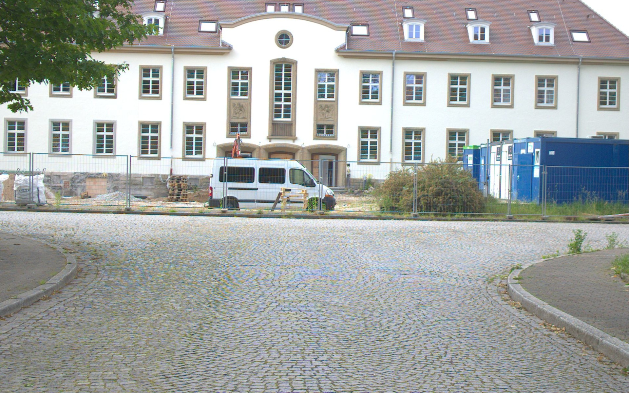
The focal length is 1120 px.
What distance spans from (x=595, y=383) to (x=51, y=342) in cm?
476

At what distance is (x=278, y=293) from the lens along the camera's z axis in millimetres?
13841

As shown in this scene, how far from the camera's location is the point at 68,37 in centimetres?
2162

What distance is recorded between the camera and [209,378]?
8.21 metres

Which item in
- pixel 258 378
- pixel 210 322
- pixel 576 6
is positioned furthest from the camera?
pixel 576 6

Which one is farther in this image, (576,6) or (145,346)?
(576,6)

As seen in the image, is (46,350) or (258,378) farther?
(46,350)

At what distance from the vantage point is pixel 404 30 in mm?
76670

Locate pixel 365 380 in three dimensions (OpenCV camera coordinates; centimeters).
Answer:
(40, 139, 836)

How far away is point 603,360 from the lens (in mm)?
10170

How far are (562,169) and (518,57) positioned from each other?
32034 millimetres

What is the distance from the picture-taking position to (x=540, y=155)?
4583 centimetres

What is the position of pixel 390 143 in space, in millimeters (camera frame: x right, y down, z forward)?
(5214, -3274, 75244)

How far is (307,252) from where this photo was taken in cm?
2097

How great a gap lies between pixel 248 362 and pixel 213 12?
70.1 m

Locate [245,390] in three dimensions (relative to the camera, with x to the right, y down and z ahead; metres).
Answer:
(-0.47, 1.37, 7.79)

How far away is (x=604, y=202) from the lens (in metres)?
43.3

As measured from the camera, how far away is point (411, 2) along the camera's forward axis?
259 feet

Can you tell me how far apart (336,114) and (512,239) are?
48.0 meters

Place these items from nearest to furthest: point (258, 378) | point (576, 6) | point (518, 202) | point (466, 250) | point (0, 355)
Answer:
point (258, 378)
point (0, 355)
point (466, 250)
point (518, 202)
point (576, 6)

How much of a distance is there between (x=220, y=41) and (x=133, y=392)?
6819 cm

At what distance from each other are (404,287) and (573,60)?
206 ft

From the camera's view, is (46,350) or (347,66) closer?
(46,350)
